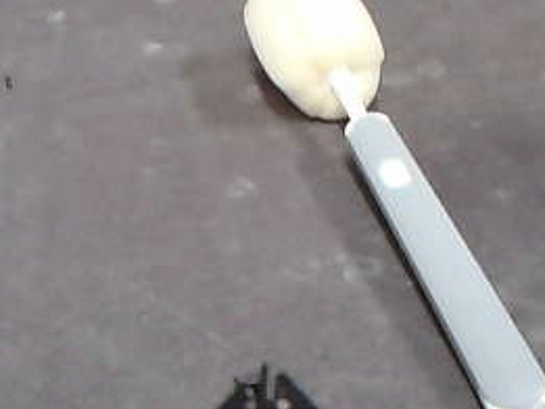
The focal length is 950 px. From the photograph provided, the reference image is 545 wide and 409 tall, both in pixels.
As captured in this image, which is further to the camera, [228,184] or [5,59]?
[5,59]

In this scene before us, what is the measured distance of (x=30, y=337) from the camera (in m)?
0.314

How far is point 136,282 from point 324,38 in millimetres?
134

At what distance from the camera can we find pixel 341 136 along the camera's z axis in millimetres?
404

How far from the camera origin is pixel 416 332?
0.978ft

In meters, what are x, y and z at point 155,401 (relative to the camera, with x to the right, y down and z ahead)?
(-0.035, 0.059, 0.284)

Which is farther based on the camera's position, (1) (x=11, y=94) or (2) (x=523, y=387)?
(1) (x=11, y=94)

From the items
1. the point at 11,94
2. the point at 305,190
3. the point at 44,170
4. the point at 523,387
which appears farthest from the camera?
the point at 11,94

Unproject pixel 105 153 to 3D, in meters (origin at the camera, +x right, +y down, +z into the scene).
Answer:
(-0.073, -0.022, 0.411)

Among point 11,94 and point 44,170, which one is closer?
point 44,170

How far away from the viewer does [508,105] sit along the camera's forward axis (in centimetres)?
41.3

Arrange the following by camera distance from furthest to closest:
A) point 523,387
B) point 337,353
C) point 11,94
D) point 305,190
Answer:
point 11,94
point 305,190
point 337,353
point 523,387

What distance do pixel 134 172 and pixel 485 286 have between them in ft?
0.544

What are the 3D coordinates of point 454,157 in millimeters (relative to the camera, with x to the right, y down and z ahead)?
(73, -19, 383)

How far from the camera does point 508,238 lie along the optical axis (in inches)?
13.19

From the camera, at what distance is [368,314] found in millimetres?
308

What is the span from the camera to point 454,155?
1.262 ft

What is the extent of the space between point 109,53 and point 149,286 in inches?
8.00

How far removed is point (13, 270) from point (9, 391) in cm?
6.4

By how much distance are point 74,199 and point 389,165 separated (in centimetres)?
12.9

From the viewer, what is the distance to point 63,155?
1.353ft

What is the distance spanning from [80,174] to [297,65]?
10.2 cm

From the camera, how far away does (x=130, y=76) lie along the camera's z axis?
0.470 metres
